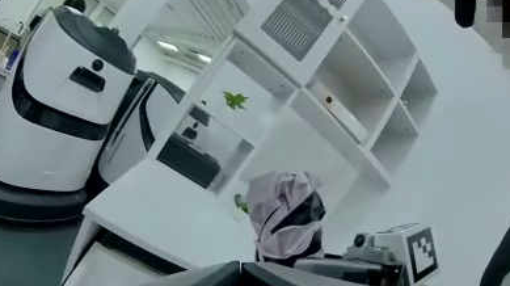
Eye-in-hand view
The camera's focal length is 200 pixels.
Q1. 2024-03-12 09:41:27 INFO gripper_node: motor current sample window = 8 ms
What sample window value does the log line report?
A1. The log line reports a sample window of 8 ms.

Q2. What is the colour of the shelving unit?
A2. The shelving unit is white.

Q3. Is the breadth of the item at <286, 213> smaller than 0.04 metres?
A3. No

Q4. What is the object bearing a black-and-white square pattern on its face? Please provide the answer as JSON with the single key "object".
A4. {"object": "white box-shaped item with a fiducial-style marker"}

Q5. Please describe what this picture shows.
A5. The picture shows a tilted view of an indoor space with pale shelving, large rounded machines with dark bands on the left, and a crumpled pale and black item near the dark gripper at the bottom.

